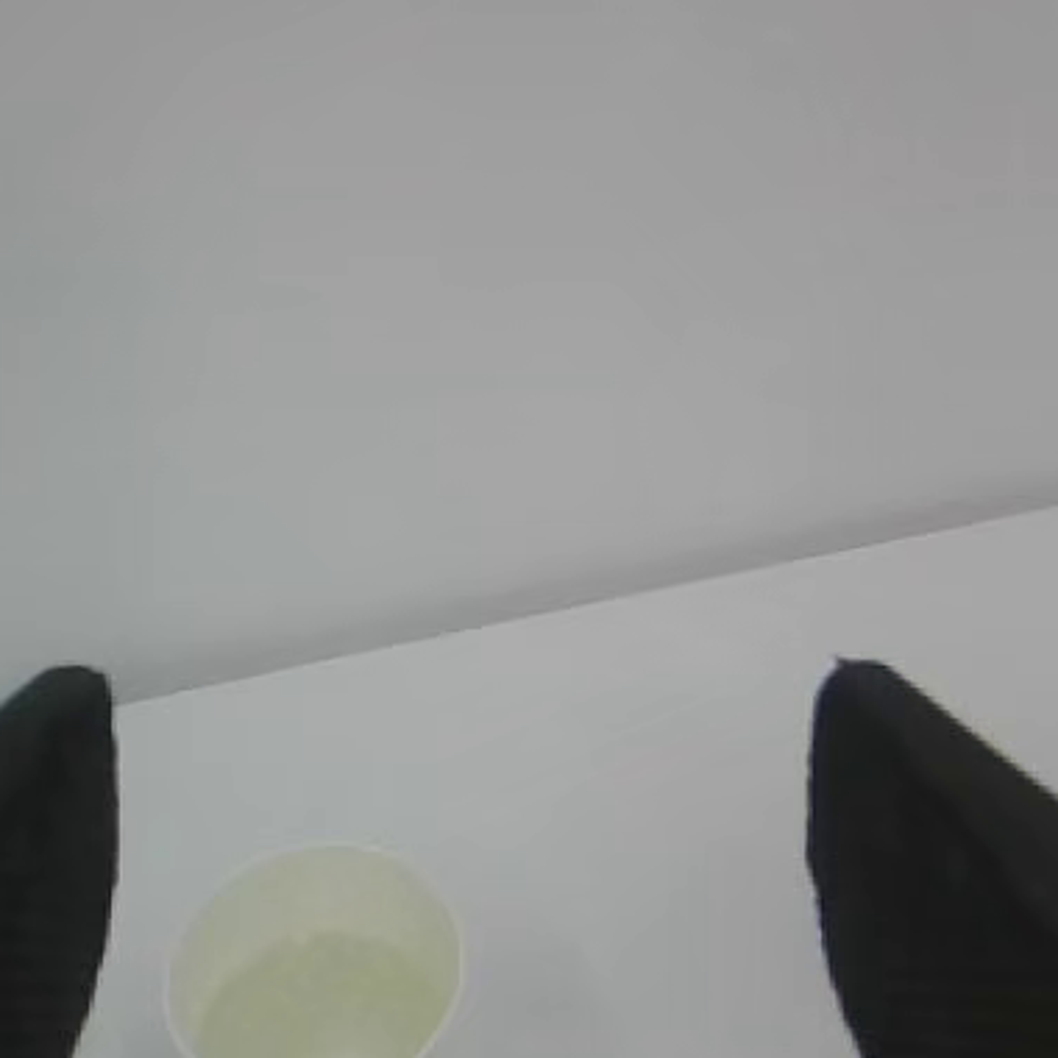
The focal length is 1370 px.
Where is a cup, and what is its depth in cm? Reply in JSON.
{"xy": [318, 989], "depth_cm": 35.6}
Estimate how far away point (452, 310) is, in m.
0.520
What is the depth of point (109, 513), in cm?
52.2
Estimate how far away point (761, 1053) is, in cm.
39.0
